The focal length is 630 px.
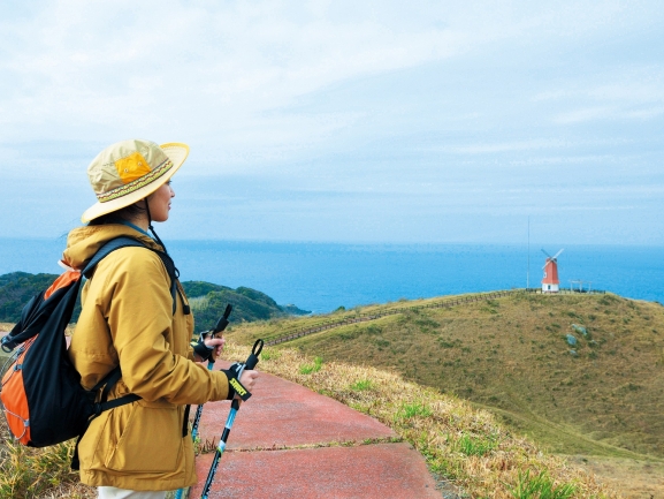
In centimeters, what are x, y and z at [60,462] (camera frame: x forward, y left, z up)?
(466, 199, -156)

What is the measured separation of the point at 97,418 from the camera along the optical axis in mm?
2516

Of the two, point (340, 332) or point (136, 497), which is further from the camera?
point (340, 332)

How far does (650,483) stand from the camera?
11053mm

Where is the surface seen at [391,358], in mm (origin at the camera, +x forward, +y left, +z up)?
(34110, -3218, -5881)

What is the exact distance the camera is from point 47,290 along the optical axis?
108 inches

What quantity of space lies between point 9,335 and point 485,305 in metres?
46.4

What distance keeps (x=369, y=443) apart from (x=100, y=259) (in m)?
3.29

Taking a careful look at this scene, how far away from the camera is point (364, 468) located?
15.0ft

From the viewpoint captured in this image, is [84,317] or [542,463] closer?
[84,317]

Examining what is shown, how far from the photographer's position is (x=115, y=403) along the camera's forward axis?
8.20 ft

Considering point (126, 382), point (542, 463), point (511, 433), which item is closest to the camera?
point (126, 382)

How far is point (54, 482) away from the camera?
4.43m

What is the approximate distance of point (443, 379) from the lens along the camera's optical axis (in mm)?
33067

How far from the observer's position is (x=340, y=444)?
200 inches

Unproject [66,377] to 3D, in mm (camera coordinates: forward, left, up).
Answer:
(2481, 1037, -499)

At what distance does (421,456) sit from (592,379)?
114 feet

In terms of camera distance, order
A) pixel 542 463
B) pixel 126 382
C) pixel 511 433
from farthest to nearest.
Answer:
1. pixel 511 433
2. pixel 542 463
3. pixel 126 382

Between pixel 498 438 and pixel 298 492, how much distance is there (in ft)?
7.97

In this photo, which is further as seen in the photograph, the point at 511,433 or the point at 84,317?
the point at 511,433

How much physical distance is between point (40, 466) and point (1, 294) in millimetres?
56941

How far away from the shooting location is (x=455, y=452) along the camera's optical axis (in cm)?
490

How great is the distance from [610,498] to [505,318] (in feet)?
134
